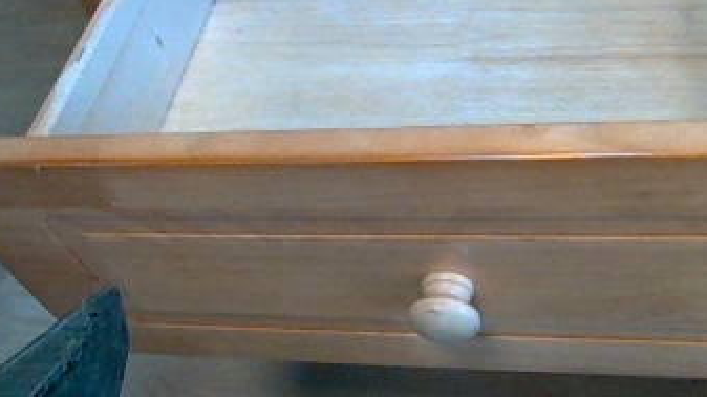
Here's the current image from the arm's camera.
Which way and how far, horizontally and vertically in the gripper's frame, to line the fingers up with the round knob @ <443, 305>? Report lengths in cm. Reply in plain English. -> The sideways and vertical offset from the gripper's axis to the round knob @ <443, 305> is 1.2 centimetres to the right and 13.0 centimetres down.
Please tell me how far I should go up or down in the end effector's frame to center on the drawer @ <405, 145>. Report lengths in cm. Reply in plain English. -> The up/down move of the end effector in its own frame that lines it up with the drawer @ <405, 145> is 6.3 centimetres down.
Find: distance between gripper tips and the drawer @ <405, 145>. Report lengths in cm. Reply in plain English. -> The drawer @ <405, 145> sits 15.3 centimetres from the gripper's fingertips.
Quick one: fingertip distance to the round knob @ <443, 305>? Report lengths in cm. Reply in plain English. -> From the end effector fingertips to the round knob @ <443, 305> it is 19.3 centimetres.
